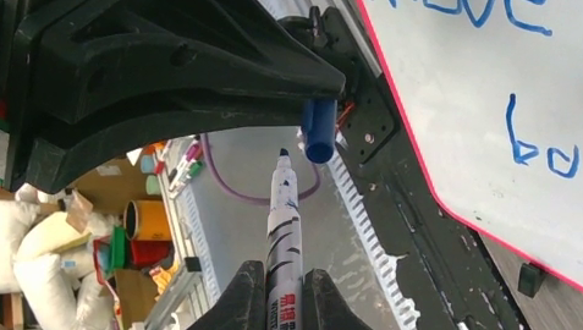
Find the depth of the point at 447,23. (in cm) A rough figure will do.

Estimated at 30 centimeters.

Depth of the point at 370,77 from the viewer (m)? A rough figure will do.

The camera is 0.59 meters from the point at 370,77.

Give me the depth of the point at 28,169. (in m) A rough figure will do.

The depth is 0.16 meters.

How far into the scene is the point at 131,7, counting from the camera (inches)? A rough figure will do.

Depth: 7 inches.

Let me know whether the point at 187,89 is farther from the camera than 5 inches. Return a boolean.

true

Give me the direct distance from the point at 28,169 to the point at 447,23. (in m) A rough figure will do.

My estimate is 0.23 meters.

